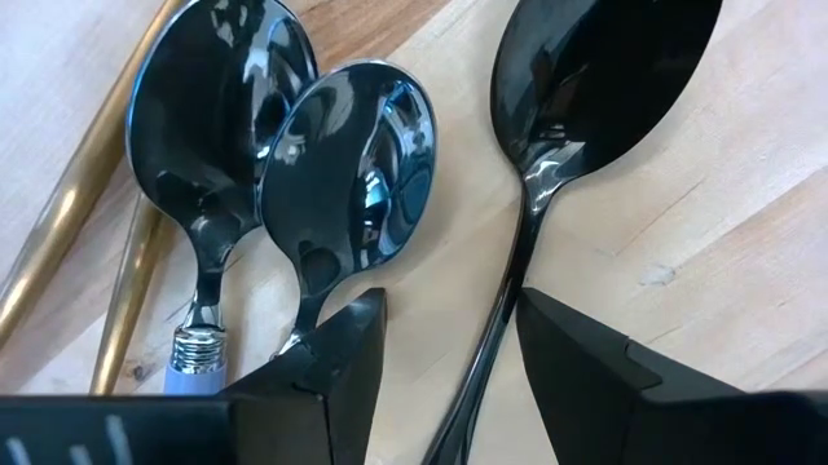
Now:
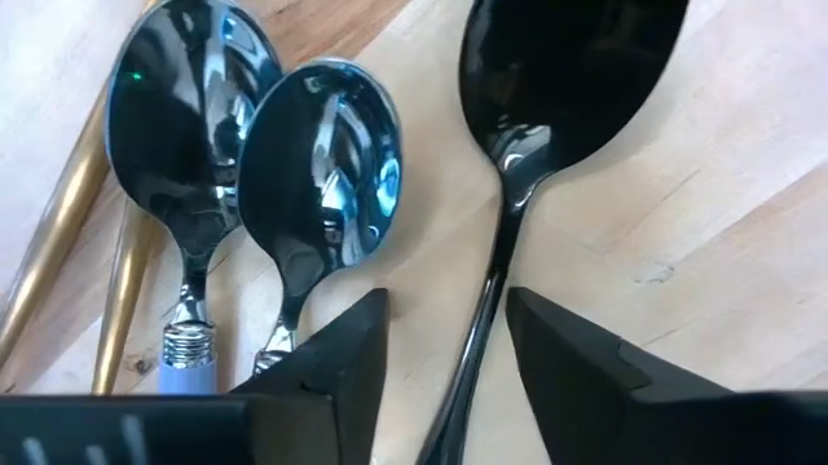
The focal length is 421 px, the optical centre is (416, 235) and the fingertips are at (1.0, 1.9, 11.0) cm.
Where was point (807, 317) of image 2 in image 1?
[787, 317]
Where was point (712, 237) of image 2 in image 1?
[710, 242]
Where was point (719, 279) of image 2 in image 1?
[714, 282]
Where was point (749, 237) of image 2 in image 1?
[743, 243]
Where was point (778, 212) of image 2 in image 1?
[769, 221]
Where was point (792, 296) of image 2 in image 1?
[776, 298]
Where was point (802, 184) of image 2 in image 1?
[792, 195]
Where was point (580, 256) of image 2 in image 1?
[590, 259]
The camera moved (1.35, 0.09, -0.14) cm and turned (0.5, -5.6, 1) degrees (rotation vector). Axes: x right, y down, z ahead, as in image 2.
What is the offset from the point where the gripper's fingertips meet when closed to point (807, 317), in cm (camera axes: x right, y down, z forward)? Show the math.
Same point in image 1: (787, 317)
Lens distortion: small
With the camera's turn undone = (787, 317) rotated by (-0.5, 5.6, -1) degrees = (870, 322)
Shift in x = 870 − 807 = 63 px
Pixels from centre = 870 − 416 = 454 px
Depth = (focal length × move right − pixels from centre × move ahead) / shift = (421 × 1.35 − 454 × (-0.14)) / 63 = (568.35 − (-63.56)) / 63 = 631.91 / 63 = 10.0 cm
Right of the camera = (x − centre x) × depth / focal length = (807 − 416) × 10.0 / 421 = 9.3 cm
Down from the camera = (y − centre y) × depth / focal length = (317 − 235) × 10.0 / 421 = 1.9 cm
Offset = (right, down, depth) − fingertips = (9.3, 1.9, 10.0) − (1.0, 1.9, 11.0) = (8.3, 0.0, -1.0) cm
Between the fingers? no
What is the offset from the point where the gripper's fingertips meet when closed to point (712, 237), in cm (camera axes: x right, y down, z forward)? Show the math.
Same point in image 1: (710, 242)
Lens distortion: small
With the camera's turn undone = (710, 242) rotated by (-0.5, 5.6, -1) degrees = (776, 240)
Shift in x = 776 − 712 = 64 px
Pixels from centre = 776 − 416 = 360 px
Depth = (focal length × move right − pixels from centre × move ahead) / shift = (421 × 1.35 − 360 × (-0.14)) / 64 = (568.35 − (-50.4)) / 64 = 618.75 / 64 = 9.7 cm
Right of the camera = (x − centre x) × depth / focal length = (712 − 416) × 9.7 / 421 = 6.8 cm
Down from the camera = (y − centre y) × depth / focal length = (237 − 235) × 9.7 / 421 = 0.0 cm
Offset = (right, down, depth) − fingertips = (6.8, 0.0, 9.7) − (1.0, 1.9, 11.0) = (5.8, -1.9, -1.3) cm
Between the fingers? no
